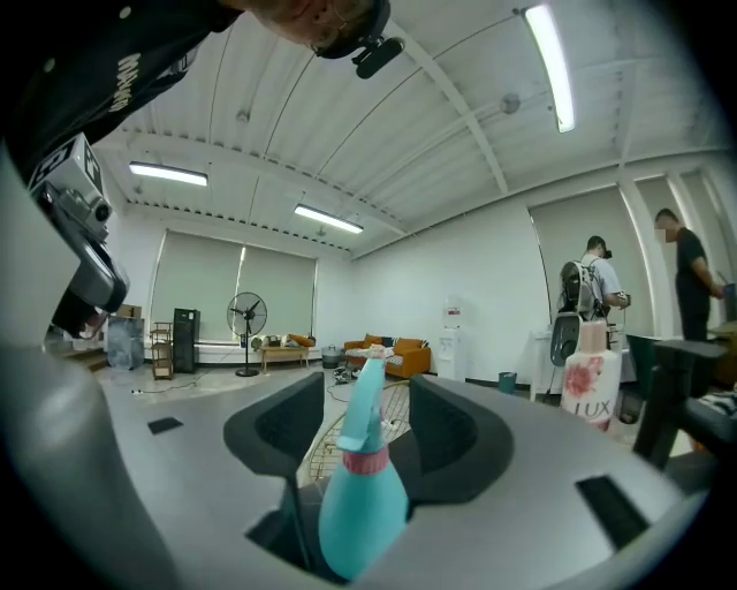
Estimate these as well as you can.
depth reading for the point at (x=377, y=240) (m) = 3.8
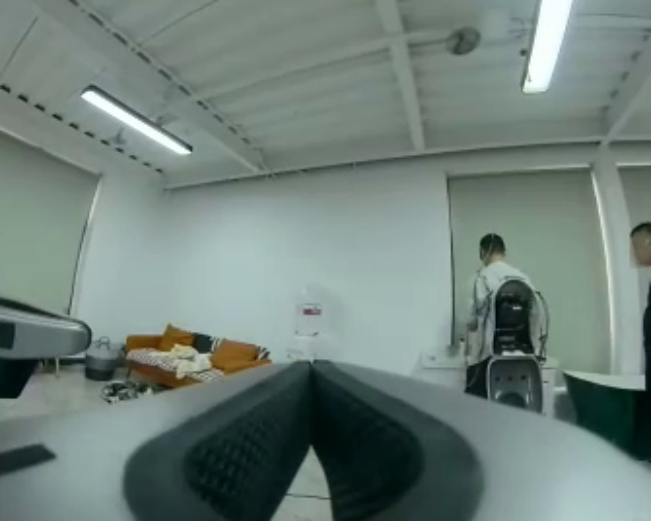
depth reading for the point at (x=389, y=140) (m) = 2.7
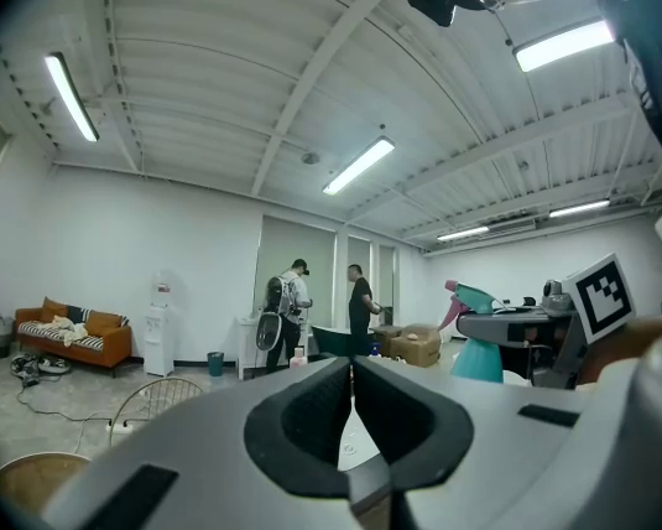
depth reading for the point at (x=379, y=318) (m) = 4.0
